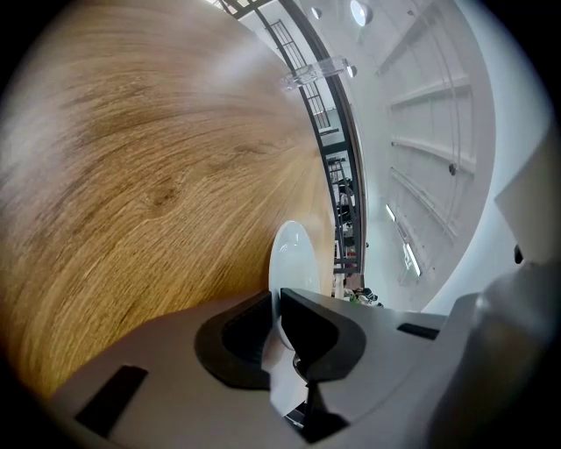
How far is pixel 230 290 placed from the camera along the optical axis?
0.093 m

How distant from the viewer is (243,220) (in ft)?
0.373

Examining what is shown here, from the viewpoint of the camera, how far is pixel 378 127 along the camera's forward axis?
3.181m

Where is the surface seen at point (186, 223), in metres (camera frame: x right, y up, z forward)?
(-0.055, 0.001, 0.069)

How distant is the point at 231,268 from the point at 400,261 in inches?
206.13

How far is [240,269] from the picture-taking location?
10.5 centimetres

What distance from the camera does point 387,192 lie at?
14.067ft

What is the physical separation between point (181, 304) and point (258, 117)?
0.689ft

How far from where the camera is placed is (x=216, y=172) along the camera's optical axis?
0.297 ft

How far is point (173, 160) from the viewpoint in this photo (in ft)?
0.204

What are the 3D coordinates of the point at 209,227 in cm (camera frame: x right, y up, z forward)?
(-4.7, -0.2, 8.3)

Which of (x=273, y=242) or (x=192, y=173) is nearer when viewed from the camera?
(x=192, y=173)

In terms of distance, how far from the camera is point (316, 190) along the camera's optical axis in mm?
400

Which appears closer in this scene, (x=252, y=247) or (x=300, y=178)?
(x=252, y=247)

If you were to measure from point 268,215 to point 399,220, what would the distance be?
5.378 metres

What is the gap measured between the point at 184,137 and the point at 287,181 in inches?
6.24
